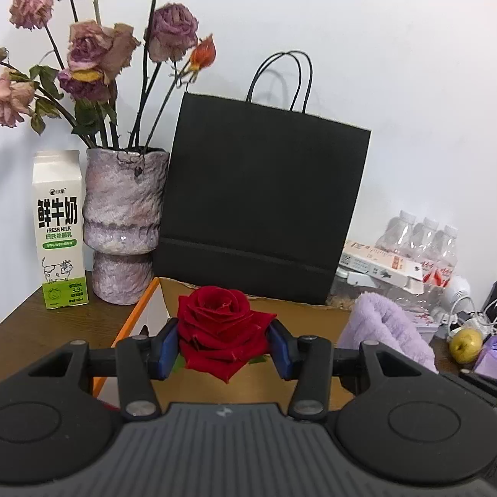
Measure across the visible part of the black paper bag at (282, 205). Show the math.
Actual size: about 24.5 cm
Edges: (166, 182), (351, 219)
Apparent size = sqrt((351 - 166)^2 + (219 - 182)^2) = 189 px
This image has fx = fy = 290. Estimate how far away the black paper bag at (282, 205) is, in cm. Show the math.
Depth = focal length * actual size / apparent size = 290 * 24.5 / 189 = 37.6 cm
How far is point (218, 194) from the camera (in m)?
0.360
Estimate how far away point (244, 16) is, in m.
0.350
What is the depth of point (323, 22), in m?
0.341
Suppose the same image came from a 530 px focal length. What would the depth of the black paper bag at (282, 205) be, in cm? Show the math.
Depth = focal length * actual size / apparent size = 530 * 24.5 / 189 = 68.7 cm
